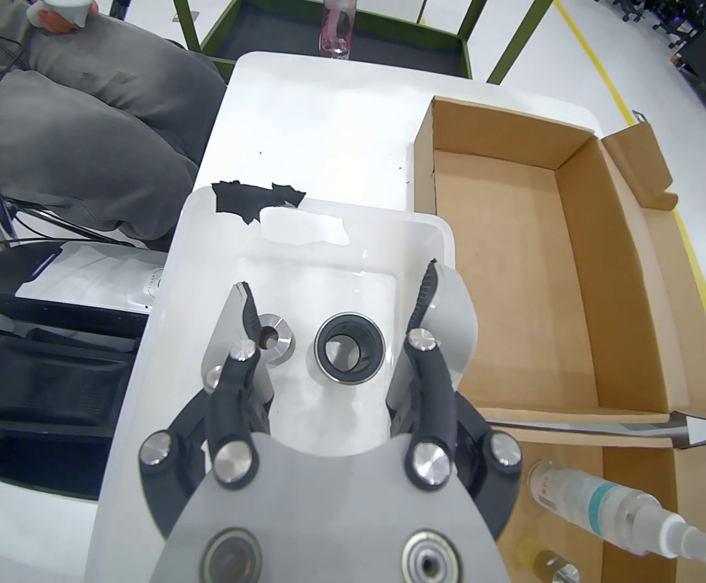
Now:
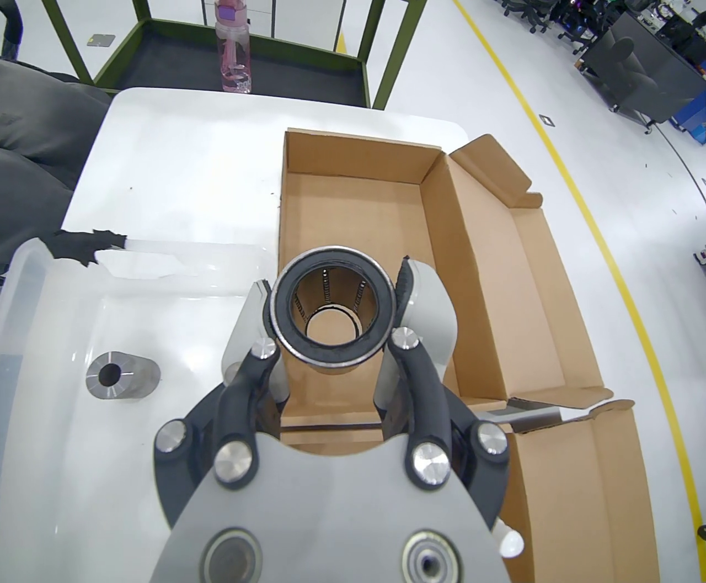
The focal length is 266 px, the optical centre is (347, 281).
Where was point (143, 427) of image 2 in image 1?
[278, 395]
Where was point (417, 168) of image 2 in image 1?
[558, 151]
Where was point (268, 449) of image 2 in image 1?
on the gripper
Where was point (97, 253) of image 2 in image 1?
[264, 209]
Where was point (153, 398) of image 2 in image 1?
[289, 368]
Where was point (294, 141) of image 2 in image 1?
[441, 111]
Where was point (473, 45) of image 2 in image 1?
[561, 29]
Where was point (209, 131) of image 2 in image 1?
[334, 99]
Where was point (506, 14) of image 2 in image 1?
[597, 0]
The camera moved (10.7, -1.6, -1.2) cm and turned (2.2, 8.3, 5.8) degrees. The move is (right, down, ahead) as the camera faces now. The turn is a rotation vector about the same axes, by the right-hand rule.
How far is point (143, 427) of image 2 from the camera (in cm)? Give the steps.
Match in image 1: (278, 395)
Lens distortion: too large to triangulate
Estimated depth ≈ 23.9 cm
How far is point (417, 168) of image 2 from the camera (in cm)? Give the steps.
Match in image 1: (558, 151)
Lens distortion: too large to triangulate
Estimated depth ≈ 38.4 cm
